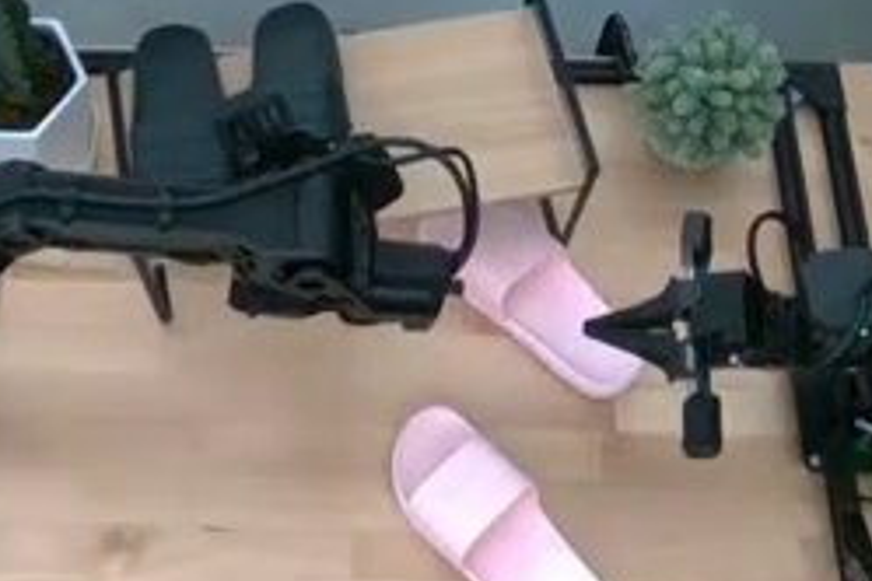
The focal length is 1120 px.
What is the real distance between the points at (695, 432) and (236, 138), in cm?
39.6
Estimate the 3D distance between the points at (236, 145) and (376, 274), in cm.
14.6
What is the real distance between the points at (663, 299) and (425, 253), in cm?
21.0
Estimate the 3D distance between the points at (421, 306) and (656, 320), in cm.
21.5
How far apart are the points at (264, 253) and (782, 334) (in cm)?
39.9
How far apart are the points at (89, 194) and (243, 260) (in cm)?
10.4
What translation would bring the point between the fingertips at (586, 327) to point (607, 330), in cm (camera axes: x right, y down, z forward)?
1.4, 0.2, -1.4
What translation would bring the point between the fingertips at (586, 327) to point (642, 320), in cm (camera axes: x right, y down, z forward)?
4.2, -0.6, -1.1
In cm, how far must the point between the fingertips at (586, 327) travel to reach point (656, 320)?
5.4
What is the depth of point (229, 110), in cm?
80.3
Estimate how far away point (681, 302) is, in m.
0.856
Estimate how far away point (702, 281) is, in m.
0.802
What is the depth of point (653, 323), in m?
0.887
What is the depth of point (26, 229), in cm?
68.0
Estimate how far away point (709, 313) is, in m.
0.792
